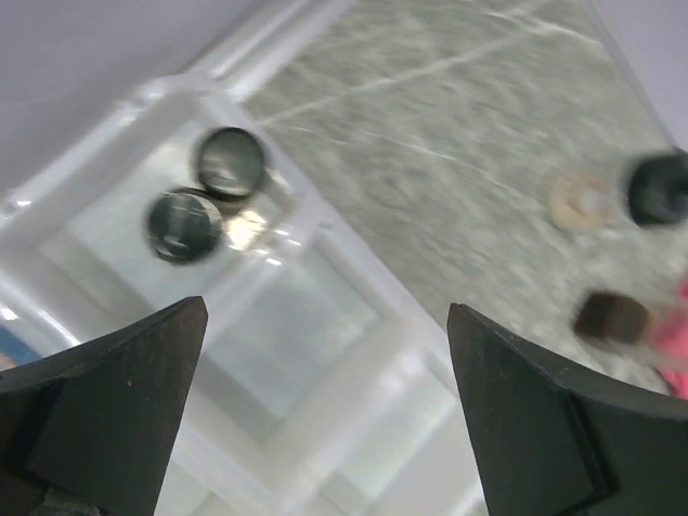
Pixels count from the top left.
Of the point at (644,479) and the point at (172,343), the one farther from the camera is the point at (172,343).
The z-distance from the camera to the point at (261,213) is 33.4 centimetres.
Checking the point at (293,307) against the point at (310,462), the one with less depth is the point at (310,462).
The range from the camera to the point at (267,278) is 26.4 centimetres.
The real-world distance between the point at (267,278) and the point at (172,343) is approximately 14.5 centimetres.
The real-world distance between the point at (644,479) and the point at (34,52) is approximately 26.0 centimetres.
In camera coordinates, the point at (34,52) has a depth of 19.3 centimetres.
